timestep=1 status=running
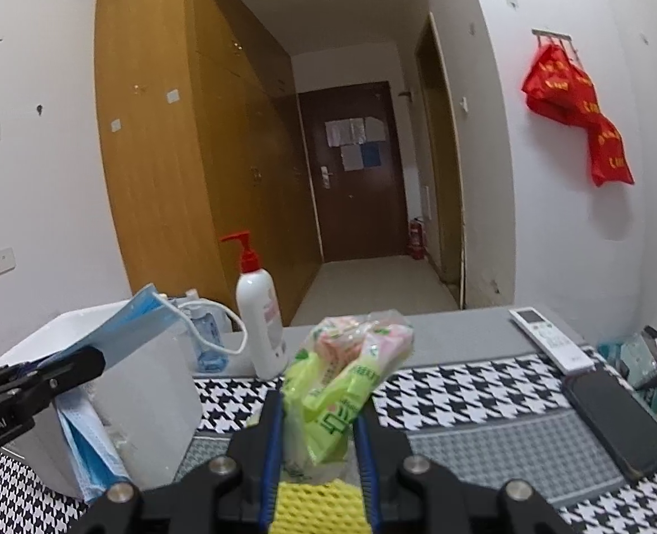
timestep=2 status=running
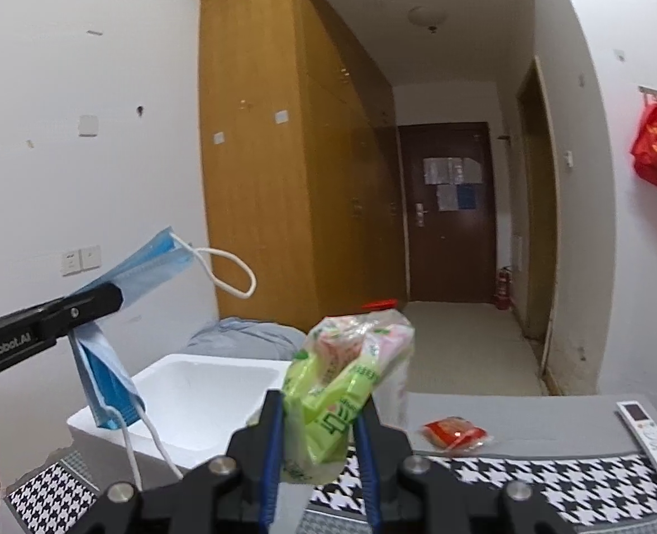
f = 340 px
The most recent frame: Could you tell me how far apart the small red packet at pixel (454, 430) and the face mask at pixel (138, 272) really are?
Looks like 1.3 feet.
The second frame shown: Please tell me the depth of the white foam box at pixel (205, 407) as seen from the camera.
The camera is 1.2 feet from the white foam box at pixel (205, 407).
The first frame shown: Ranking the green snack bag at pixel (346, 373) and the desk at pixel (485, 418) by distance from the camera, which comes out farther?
The desk, by depth.
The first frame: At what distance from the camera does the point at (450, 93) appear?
I'd estimate 5.9 feet.
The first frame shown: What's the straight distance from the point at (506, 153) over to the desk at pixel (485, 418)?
Roughly 3.9 feet in a straight line.
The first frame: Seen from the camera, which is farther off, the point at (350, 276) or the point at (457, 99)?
The point at (350, 276) is further.
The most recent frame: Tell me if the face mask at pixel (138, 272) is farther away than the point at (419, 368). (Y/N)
N
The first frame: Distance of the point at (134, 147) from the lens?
Somewhere near 4.6 feet.
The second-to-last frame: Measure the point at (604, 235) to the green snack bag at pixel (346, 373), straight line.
roughly 5.2 feet
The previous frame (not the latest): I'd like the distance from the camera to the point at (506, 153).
Looks like 3.9 feet.
